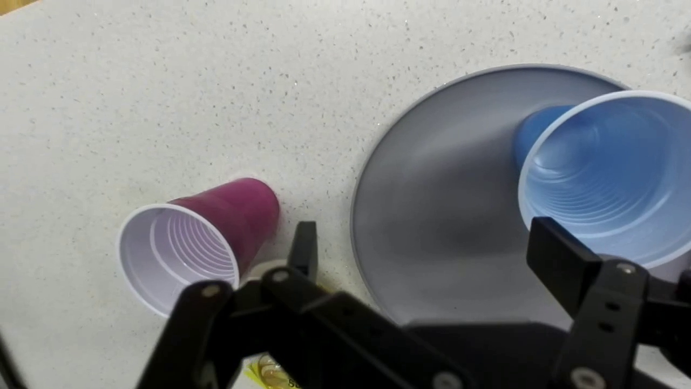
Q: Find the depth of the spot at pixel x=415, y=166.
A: 33.0 centimetres
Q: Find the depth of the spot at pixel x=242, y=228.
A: 28.4 centimetres
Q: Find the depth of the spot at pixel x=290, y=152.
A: 35.2 centimetres
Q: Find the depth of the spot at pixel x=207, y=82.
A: 34.7 centimetres
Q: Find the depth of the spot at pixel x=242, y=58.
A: 33.4 centimetres
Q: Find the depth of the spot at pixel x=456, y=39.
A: 29.6 centimetres
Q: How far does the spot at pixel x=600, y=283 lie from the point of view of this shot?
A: 10.3 centimetres
